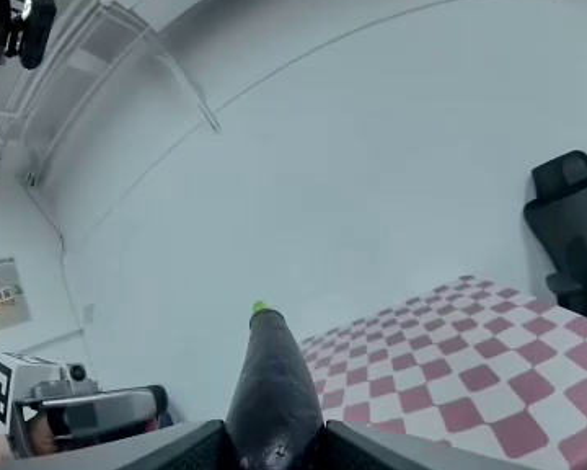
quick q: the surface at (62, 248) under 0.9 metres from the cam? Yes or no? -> No
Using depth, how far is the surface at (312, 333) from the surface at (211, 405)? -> 0.93 metres
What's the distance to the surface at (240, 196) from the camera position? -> 1.34 metres
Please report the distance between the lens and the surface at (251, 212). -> 1.32 metres
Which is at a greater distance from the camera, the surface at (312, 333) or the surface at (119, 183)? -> The surface at (119, 183)
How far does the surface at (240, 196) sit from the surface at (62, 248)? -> 1.84 metres
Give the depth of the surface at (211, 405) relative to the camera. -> 1.34 metres
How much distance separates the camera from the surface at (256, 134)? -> 1.34 metres
